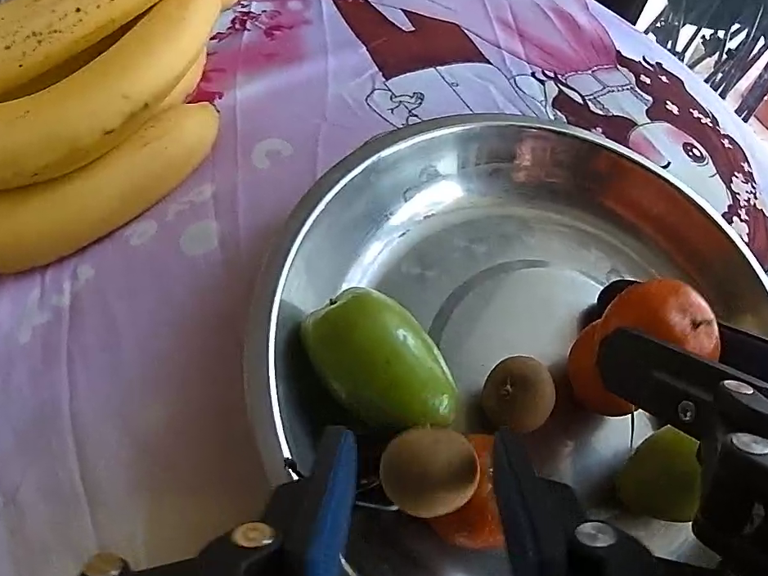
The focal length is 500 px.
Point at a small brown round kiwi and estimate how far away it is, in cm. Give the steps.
Pixel: (518, 394)
Edge pixels: (484, 383), (554, 403)
Size in pixels = sqrt((554 - 484)**2 + (403 - 383)**2) = 73 px
True size ~ 2.5 cm
Distance from the camera = focal length * true size / size in pixels = 500 * 2.5 / 73 = 17.1 cm
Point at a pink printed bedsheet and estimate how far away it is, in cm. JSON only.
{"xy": [14, 428], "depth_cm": 13.9}
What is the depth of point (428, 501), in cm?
12.1
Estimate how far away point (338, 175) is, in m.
0.182
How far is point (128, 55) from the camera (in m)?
0.164
